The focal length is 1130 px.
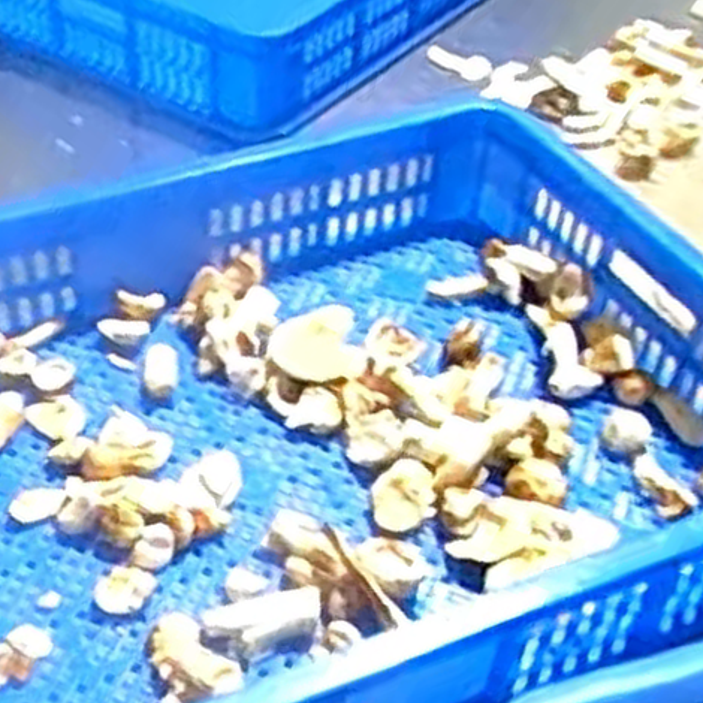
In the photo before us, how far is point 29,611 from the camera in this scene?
0.61m

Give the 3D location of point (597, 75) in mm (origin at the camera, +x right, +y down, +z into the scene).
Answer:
(225, -252, 1120)

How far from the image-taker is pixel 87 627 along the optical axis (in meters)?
0.60

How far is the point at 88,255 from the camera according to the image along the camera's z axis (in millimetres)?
798

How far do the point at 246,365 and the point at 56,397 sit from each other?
0.13 meters

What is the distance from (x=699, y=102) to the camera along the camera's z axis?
1.12 m

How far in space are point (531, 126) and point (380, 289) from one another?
15.6cm

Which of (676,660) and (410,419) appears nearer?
(676,660)

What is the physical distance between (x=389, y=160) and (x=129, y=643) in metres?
0.43

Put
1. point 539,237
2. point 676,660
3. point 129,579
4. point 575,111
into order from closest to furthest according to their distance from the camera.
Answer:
1. point 676,660
2. point 129,579
3. point 539,237
4. point 575,111

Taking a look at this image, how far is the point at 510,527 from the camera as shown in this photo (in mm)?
673

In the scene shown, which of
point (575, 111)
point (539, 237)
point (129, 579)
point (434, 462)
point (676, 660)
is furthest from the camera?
point (575, 111)

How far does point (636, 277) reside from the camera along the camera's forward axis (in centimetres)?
83.4

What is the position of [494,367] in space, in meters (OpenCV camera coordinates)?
(0.096, 0.012, 0.791)

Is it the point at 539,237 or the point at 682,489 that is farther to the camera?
the point at 539,237

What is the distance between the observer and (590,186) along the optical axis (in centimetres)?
82.1

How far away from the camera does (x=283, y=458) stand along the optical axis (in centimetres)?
71.6

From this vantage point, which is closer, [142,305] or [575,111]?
[142,305]

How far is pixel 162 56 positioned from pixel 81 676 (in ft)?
2.02

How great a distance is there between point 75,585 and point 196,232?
0.961ft

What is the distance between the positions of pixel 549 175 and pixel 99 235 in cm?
32.5

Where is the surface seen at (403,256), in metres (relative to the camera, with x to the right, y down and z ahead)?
(0.038, -0.071, 0.893)

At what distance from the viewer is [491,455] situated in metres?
0.71
